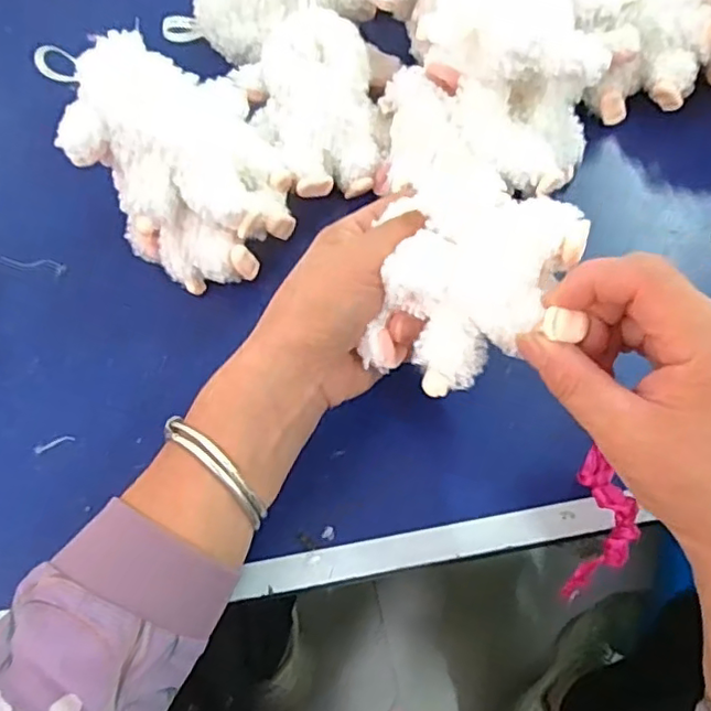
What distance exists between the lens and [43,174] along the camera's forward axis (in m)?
0.502

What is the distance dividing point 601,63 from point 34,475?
0.400m

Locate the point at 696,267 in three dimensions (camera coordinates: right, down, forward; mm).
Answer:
(217, -54, 416)

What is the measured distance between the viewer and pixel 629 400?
0.258m

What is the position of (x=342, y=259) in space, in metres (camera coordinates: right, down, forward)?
(-0.005, -0.044, 0.323)

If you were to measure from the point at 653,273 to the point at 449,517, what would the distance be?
18.1 centimetres

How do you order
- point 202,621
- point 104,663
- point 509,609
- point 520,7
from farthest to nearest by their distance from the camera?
point 509,609 → point 520,7 → point 202,621 → point 104,663

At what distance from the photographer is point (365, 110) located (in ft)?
1.469

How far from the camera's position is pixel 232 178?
41.1 cm

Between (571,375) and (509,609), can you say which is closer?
(571,375)

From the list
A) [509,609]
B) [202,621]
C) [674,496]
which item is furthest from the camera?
[509,609]

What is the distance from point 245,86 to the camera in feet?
1.489

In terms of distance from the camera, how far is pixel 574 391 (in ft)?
0.882

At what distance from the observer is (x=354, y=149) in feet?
1.449

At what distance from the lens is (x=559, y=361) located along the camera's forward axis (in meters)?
0.271

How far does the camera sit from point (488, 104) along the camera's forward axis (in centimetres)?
40.8

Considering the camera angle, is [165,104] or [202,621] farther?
[165,104]

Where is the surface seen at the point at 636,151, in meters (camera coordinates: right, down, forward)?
(0.192, -0.136, 0.457)

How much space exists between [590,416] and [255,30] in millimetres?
375

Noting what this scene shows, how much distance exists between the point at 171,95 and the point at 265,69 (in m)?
0.072

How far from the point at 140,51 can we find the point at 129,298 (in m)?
0.142

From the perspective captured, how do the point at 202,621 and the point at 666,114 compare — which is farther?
the point at 666,114

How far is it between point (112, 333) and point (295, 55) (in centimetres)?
21.3
